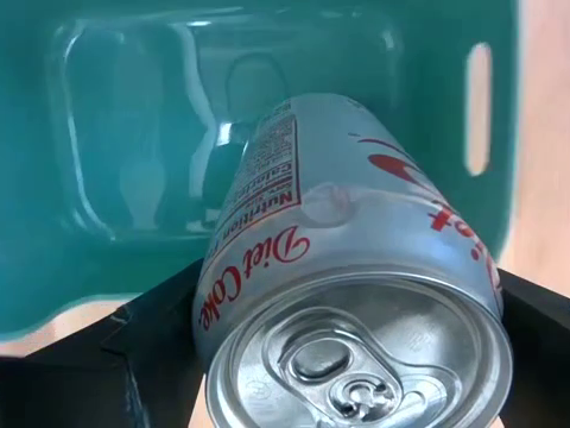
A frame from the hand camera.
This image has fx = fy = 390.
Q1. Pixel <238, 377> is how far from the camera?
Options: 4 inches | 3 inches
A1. 3 inches

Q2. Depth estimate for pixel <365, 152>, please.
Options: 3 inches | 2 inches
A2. 3 inches

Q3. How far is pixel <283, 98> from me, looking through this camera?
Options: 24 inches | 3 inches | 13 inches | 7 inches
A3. 7 inches

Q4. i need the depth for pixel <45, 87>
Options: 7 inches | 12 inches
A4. 7 inches

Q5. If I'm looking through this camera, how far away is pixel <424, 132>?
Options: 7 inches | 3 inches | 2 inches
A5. 7 inches

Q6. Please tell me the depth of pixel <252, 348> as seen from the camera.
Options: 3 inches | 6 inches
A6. 3 inches

